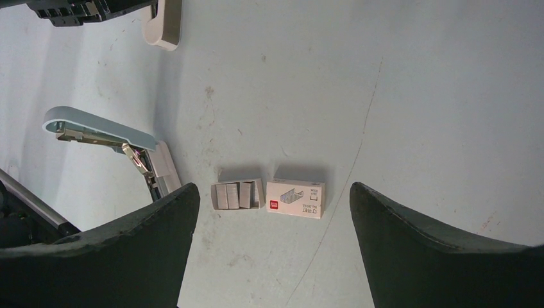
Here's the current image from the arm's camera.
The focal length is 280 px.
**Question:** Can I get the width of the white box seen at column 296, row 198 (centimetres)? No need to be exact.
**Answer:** The white box seen at column 296, row 198: about 3 cm.

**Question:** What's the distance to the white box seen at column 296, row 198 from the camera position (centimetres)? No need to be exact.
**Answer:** That's 26 cm.

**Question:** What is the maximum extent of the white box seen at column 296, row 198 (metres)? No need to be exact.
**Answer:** Maybe 0.06 m.

